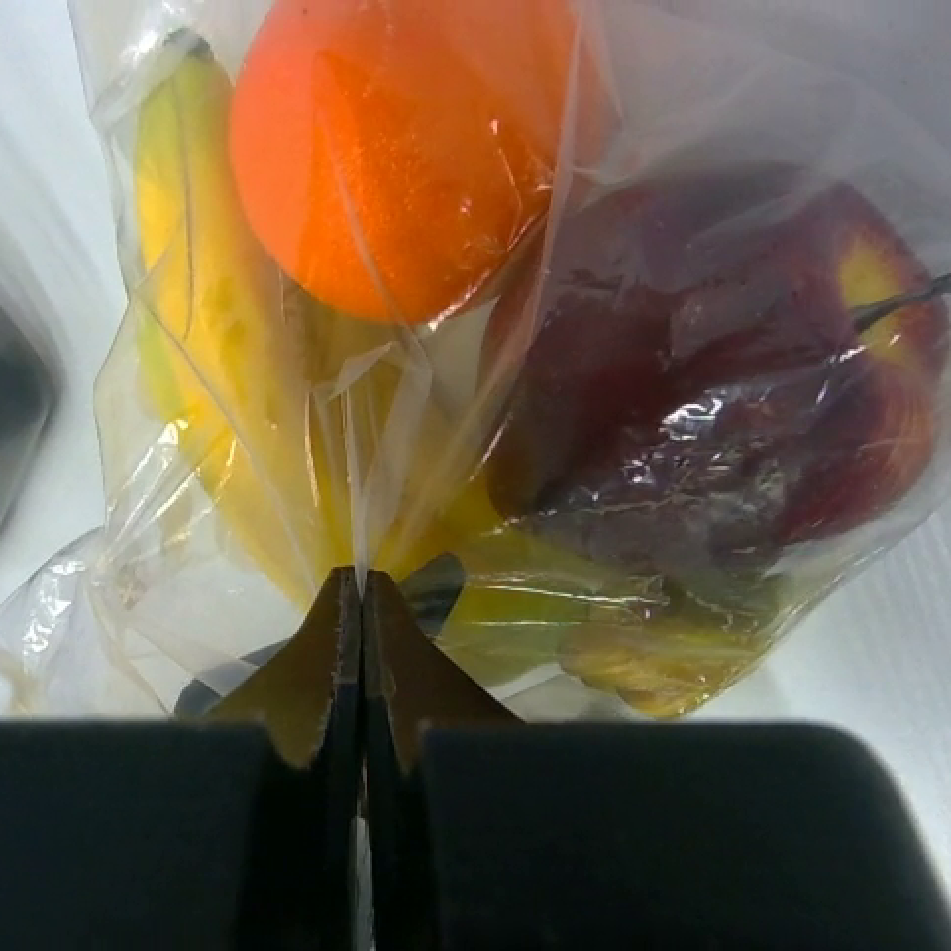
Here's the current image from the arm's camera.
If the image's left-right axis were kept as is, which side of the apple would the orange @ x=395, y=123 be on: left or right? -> Left.
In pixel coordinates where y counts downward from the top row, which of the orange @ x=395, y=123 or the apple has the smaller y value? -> The orange.
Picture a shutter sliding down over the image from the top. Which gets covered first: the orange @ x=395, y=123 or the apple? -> The orange.
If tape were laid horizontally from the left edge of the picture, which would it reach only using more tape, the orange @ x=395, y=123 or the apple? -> The apple.
